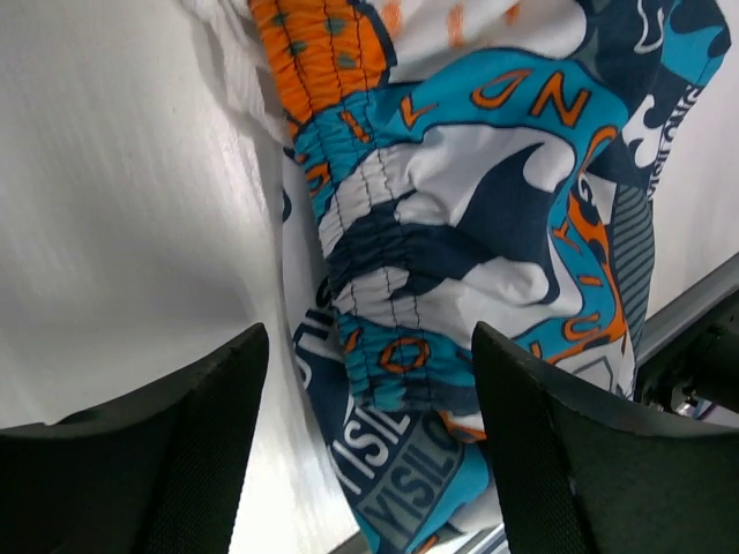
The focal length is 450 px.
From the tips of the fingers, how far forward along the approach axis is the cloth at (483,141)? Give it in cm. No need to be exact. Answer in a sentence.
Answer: Counting only the direction the gripper points, the cloth is ahead of the jaw tips by 5 centimetres.
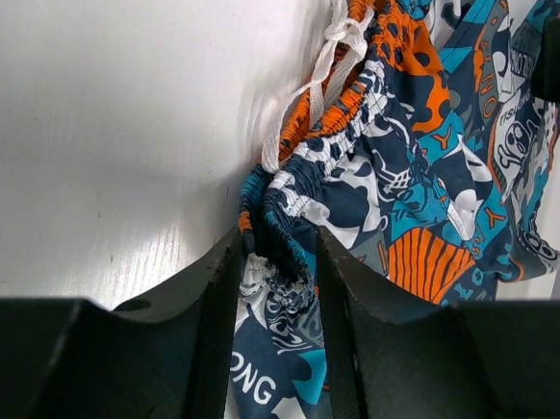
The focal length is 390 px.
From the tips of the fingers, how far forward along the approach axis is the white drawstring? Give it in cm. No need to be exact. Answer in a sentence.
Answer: Counting only the direction the gripper points, the white drawstring is ahead of the jaw tips by 10 centimetres.
